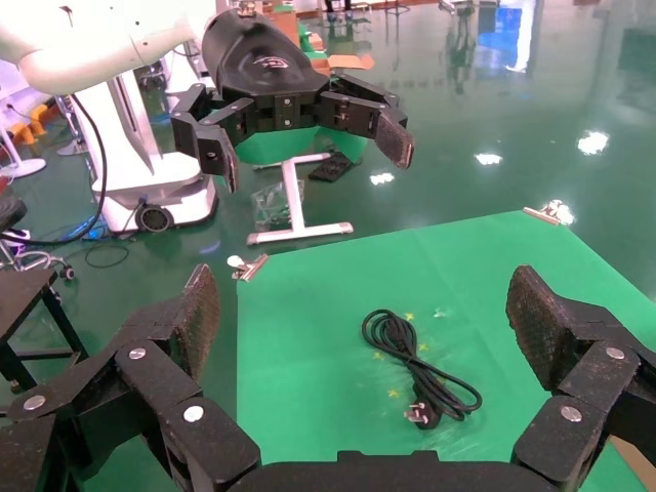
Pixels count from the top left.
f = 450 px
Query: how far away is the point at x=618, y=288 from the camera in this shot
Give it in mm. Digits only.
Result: 655
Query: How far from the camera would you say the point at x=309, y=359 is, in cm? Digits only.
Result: 58.1
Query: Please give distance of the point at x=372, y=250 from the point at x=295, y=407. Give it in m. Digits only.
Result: 0.335
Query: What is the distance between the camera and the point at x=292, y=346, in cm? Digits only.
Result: 60.1
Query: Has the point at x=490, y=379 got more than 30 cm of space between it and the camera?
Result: yes
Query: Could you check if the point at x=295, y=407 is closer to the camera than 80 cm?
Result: yes
